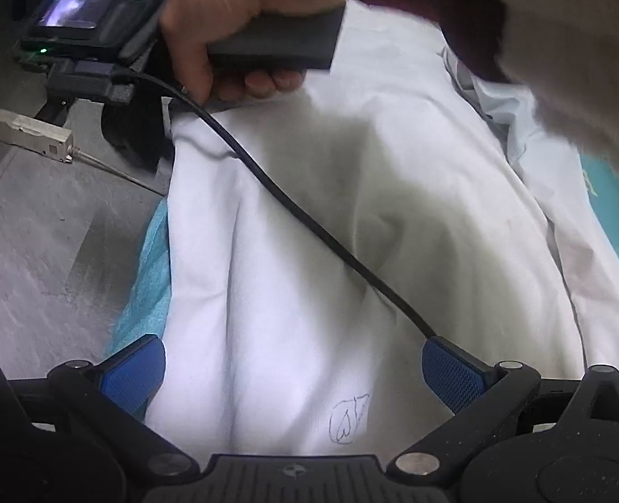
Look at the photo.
Q: In the actual world, the spot at x=28, y=481 is how far from the spot at x=321, y=413?
A: 12.5 cm
Q: Let me know the depth of the spot at x=570, y=183.
A: 32.0 cm
Q: 10 cm — is the spot at x=228, y=164 closer than that to the camera? Answer yes or no.
A: no
Q: Need to know the nearer one: the spot at x=352, y=266 or the spot at x=28, y=481.
A: the spot at x=28, y=481
Q: Give the depth of the spot at x=174, y=64 relative to the camera.
A: 19.5 cm
Q: Range to the spot at x=321, y=413?
A: 15.9 cm
Q: What depth would a depth sensor at the camera report for the spot at x=268, y=268?
A: 18.4 cm
